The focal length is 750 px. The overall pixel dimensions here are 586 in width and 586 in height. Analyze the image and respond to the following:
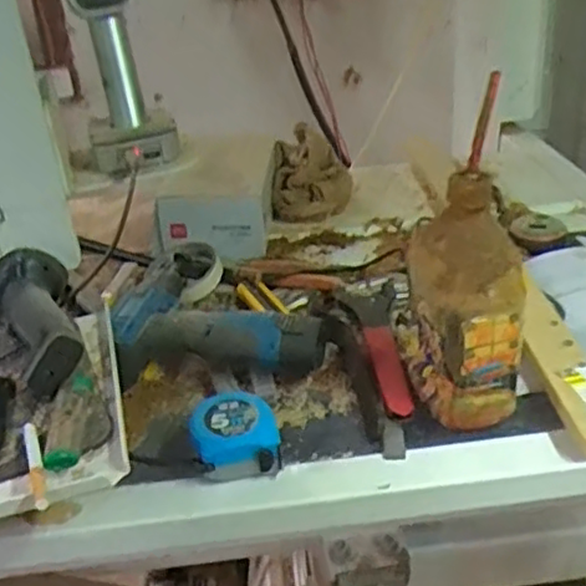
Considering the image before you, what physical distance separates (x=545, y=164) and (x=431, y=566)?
0.573 m

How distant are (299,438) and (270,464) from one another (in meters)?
0.057

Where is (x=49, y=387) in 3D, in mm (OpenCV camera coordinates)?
(-169, 66, 513)

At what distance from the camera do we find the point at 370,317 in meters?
0.728

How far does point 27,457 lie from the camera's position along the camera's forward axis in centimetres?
44.4

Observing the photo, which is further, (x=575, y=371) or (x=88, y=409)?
(x=575, y=371)

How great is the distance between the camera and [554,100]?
137.3 cm

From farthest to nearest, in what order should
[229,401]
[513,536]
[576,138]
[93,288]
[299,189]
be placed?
[576,138], [513,536], [299,189], [93,288], [229,401]

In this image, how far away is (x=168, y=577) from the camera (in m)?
1.404

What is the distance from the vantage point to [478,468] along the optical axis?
574 mm

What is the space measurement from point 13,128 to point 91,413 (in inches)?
10.81

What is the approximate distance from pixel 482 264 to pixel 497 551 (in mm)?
652

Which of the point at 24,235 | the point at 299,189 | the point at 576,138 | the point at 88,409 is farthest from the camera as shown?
the point at 576,138

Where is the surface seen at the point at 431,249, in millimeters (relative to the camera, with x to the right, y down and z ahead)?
(100, -32, 548)

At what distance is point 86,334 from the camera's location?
584 mm

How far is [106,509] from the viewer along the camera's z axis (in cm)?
56.0

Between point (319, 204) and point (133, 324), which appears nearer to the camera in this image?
point (133, 324)

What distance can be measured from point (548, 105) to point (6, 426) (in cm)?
118.5

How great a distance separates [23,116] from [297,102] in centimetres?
156.2

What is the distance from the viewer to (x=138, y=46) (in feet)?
6.087

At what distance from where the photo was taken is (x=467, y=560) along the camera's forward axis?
103.8 cm

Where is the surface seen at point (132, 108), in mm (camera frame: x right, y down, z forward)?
(-141, -162, 648)
